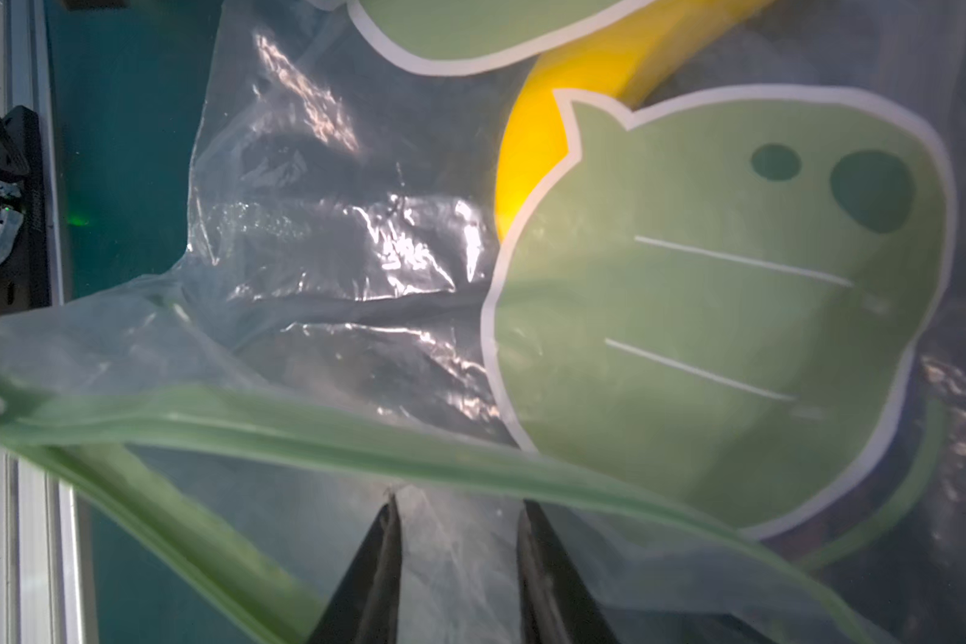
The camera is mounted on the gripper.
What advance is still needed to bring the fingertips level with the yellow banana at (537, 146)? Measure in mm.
64
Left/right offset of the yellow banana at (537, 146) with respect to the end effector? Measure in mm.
right by 25
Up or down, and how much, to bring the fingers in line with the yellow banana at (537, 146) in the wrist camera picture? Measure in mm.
up by 74
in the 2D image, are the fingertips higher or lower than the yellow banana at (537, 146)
lower
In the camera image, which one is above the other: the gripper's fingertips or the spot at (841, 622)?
the gripper's fingertips
